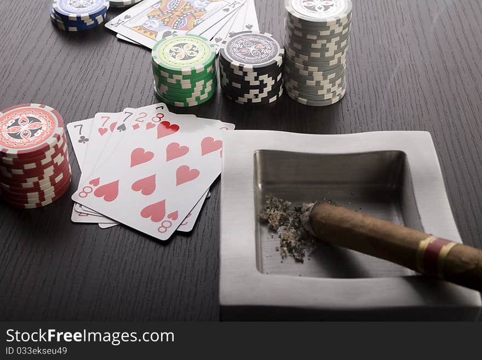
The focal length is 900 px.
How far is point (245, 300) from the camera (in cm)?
42.9
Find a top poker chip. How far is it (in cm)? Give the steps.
Position in the image: (252, 51)
Endpoints: (219, 49), (283, 52)
Apparent size = sqrt((283 - 219)^2 + (52 - 49)^2) = 64 px
Physical size: about 4.0 cm
Depth = focal length * physical size / apparent size = 900 * 4.0 / 64 = 56.2 cm
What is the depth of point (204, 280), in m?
0.475
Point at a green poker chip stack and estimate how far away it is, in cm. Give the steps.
Position in the image: (184, 70)
Endpoints: (181, 35), (187, 106)
Apparent size = sqrt((187 - 181)^2 + (106 - 35)^2) = 71 px
Physical size: about 4.4 cm
Depth = focal length * physical size / apparent size = 900 * 4.4 / 71 = 55.8 cm
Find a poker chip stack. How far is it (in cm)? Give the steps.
Position in the image: (251, 68)
Endpoints: (245, 31), (258, 103)
Apparent size = sqrt((258 - 245)^2 + (103 - 31)^2) = 73 px
Physical size: about 4.5 cm
Depth = focal length * physical size / apparent size = 900 * 4.5 / 73 = 55.5 cm
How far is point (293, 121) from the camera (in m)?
0.556
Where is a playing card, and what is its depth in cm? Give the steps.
Position in the image: (155, 176)
Endpoints: (95, 210), (220, 137)
Apparent size = sqrt((220 - 95)^2 + (210 - 137)^2) = 145 px
Physical size: about 8.4 cm
Depth = focal length * physical size / apparent size = 900 * 8.4 / 145 = 52.1 cm
